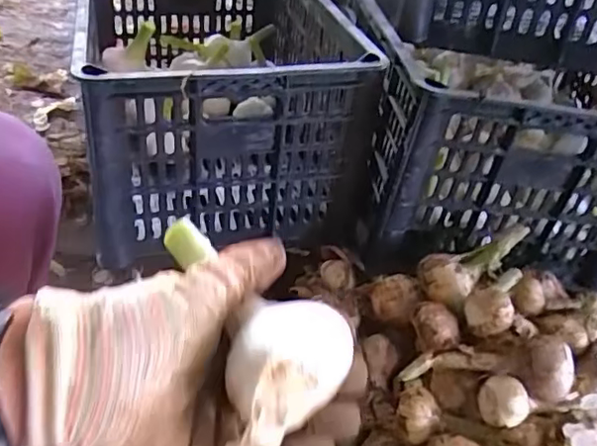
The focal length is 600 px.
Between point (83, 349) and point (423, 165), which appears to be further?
point (423, 165)

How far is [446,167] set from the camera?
606 mm

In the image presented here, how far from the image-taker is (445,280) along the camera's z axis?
60.3cm

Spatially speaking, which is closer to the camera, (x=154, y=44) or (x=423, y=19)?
(x=423, y=19)

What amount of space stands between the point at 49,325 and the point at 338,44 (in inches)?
20.62

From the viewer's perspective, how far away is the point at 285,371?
254 millimetres

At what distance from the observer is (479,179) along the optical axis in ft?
2.029

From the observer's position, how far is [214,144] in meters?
0.573

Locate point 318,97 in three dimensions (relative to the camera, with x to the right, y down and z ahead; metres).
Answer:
(0.019, -0.121, 0.576)

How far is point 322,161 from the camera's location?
63.3cm

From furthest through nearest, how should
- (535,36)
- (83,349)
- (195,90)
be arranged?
1. (535,36)
2. (195,90)
3. (83,349)

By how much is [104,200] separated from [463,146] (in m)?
0.353

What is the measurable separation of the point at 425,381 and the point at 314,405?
33.3cm

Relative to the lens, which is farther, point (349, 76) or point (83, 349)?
point (349, 76)

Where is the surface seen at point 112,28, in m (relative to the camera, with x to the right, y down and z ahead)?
(-0.267, -0.280, 0.841)

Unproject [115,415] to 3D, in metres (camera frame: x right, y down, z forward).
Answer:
(-0.073, 0.077, 0.242)

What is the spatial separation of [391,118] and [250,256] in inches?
15.96

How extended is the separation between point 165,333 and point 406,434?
368 millimetres

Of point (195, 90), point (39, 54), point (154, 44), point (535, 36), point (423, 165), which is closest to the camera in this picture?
point (195, 90)

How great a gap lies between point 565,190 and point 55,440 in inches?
21.76

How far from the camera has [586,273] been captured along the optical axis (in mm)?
700

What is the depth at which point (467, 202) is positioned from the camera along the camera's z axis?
2.088ft

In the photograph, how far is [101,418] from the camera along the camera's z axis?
0.240 m
